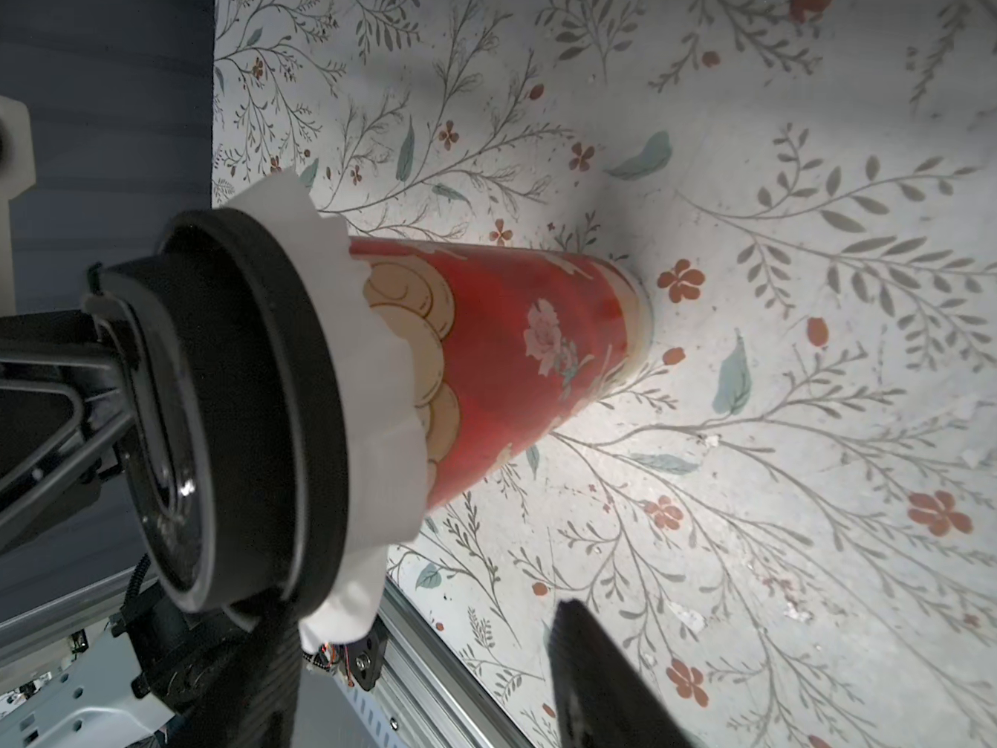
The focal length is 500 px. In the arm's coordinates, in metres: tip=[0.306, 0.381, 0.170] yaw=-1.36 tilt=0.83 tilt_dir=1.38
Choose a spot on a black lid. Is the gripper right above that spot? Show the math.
Black lid: pixel (234, 451)
Where the gripper would land: (711, 430)
Error right in the image ≈ -0.022 m
Error up in the image ≈ 0.034 m (measured in the arm's xy plane; from this camera angle, the point appears below the landing spot)
Image right, in the arm's axes = (cos(yaw), sin(yaw)) = (cos(-1.36), sin(-1.36)) = (0.209, -0.978)
Image up, in the arm's axes = (-sin(yaw), cos(yaw)) = (0.978, 0.209)
Move = error right · image right + error up · image up = -0.022 · (0.209, -0.978) + 0.034 · (0.978, 0.209) = (0.029, 0.029) m
Target = tip + move = (0.306, 0.381) + (0.029, 0.029) = (0.335, 0.410) m
Length of the move = √(0.029² + 0.029²) = 0.041 m
Lined up (within 0.02 m)? 0.041 ≥ 0.02, so no
